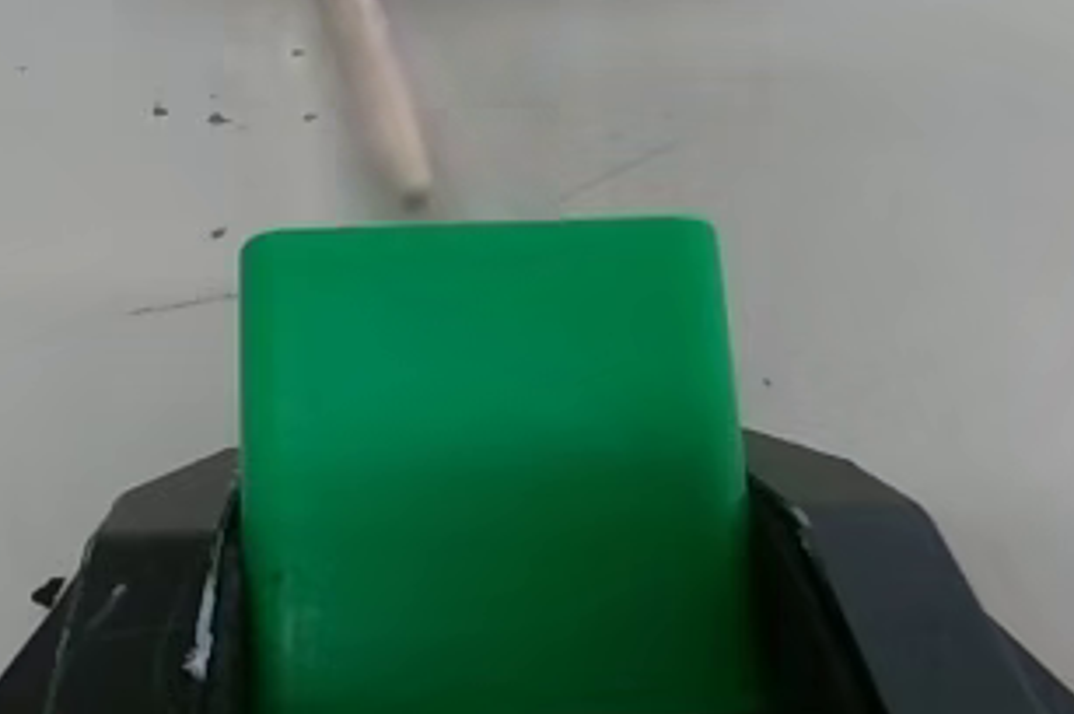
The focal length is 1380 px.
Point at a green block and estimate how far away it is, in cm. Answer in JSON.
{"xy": [498, 470], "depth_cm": 7.8}
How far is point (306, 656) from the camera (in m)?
0.076
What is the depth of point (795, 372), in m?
0.105
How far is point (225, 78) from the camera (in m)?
0.114
